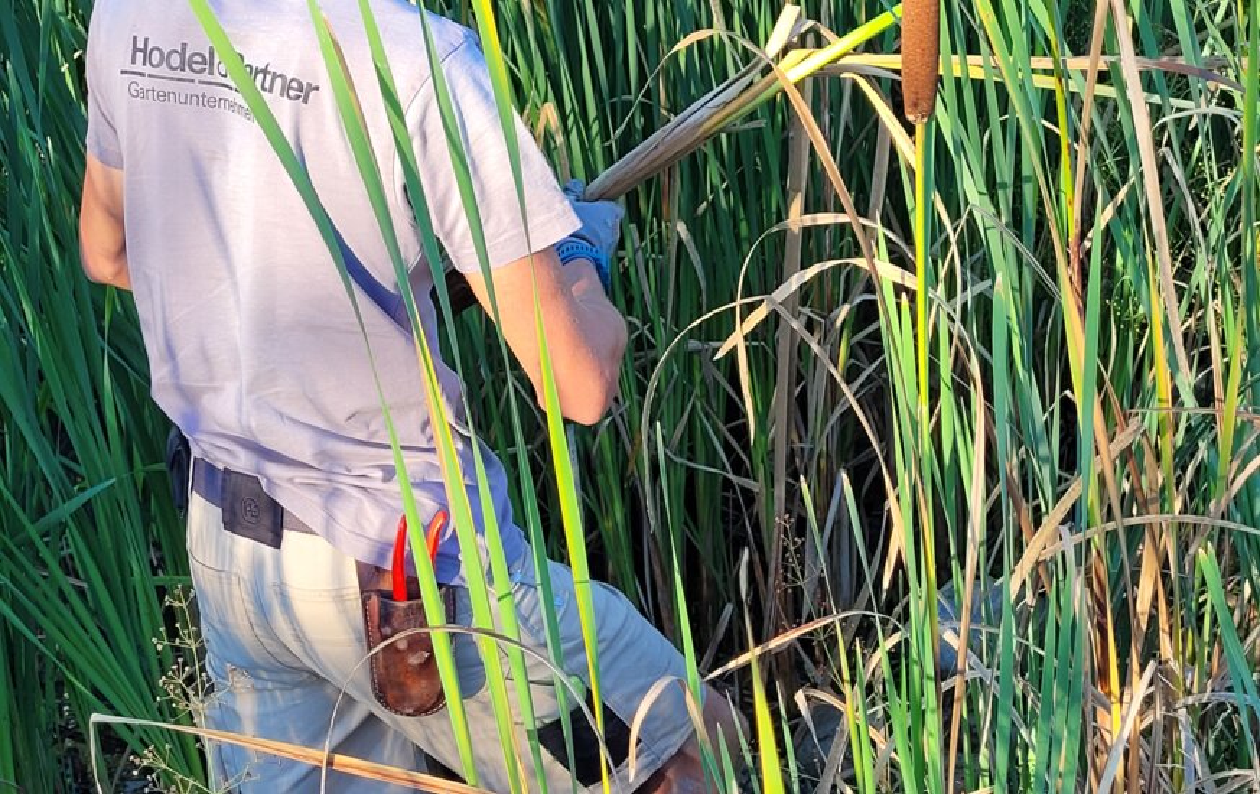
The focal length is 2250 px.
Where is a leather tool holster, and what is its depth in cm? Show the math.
Location: (404, 654)
Edge pixels: (384, 569), (417, 716)
Size in the image = √((417 − 384)² + (716 − 569)²) = 151 px
True size ≈ 19.3 cm
Depth = focal length × true size / size in the image = 2250 × 19.3 / 151 = 287.6 cm
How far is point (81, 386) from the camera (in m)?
3.024
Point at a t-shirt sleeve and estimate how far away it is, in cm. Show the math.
Location: (485, 169)
Edge pixels: (442, 62), (523, 256)
Size in the image = √((523 − 442)² + (256 − 62)²) = 210 px
True size ≈ 24.8 cm
Depth = focal length × true size / size in the image = 2250 × 24.8 / 210 = 265.7 cm
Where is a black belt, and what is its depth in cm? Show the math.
Location: (244, 504)
Edge pixels: (192, 468), (315, 533)
Size in the image = √((315 − 192)² + (533 − 468)²) = 139 px
True size ≈ 18.2 cm
Depth = focal length × true size / size in the image = 2250 × 18.2 / 139 = 294.6 cm
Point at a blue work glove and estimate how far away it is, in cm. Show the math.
Location: (592, 231)
Edge pixels: (580, 181), (604, 290)
Size in the image = √((604 − 580)² + (290 − 181)²) = 112 px
True size ≈ 14.6 cm
Depth = focal length × true size / size in the image = 2250 × 14.6 / 112 = 293.3 cm
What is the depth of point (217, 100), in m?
2.781
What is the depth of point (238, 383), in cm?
288.1
